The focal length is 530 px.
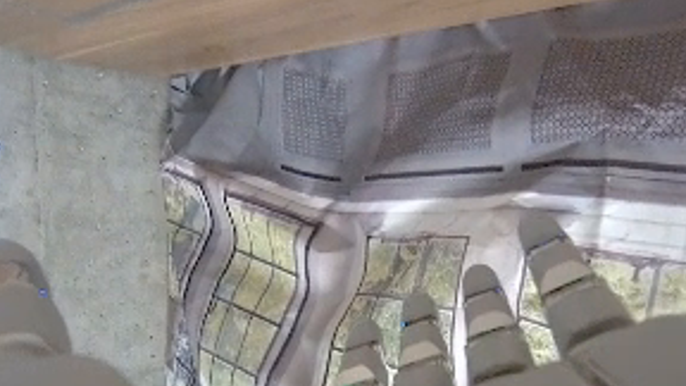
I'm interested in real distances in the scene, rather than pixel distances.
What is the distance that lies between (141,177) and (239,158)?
236mm

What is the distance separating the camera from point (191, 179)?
857 millimetres

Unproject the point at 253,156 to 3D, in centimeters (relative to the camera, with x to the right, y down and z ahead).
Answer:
(-13.5, -4.6, 80.9)

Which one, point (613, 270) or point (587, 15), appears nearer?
point (613, 270)

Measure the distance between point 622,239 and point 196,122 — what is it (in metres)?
0.649

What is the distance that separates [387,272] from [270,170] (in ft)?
0.860

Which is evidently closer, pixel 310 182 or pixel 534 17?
pixel 534 17

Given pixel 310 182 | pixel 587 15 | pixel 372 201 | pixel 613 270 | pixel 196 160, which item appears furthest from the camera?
pixel 196 160

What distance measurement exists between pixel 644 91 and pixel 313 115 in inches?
16.52

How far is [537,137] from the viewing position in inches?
20.19

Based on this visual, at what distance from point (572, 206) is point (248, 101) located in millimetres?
514

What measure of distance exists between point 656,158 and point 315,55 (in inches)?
17.97

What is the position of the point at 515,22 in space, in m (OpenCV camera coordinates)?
(0.174, -0.154, 0.575)

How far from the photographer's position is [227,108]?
0.852 m

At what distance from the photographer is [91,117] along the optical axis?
886mm

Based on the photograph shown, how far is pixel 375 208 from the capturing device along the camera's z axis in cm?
65.9

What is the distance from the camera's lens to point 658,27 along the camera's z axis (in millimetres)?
485

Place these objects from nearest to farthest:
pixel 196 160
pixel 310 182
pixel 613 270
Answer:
pixel 613 270
pixel 310 182
pixel 196 160

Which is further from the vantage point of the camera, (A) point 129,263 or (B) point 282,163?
(A) point 129,263

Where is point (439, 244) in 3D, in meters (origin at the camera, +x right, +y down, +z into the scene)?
(0.102, 0.053, 0.566)

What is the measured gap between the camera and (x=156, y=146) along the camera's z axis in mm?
963

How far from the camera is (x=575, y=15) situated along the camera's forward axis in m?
0.538

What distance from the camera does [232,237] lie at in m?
0.819
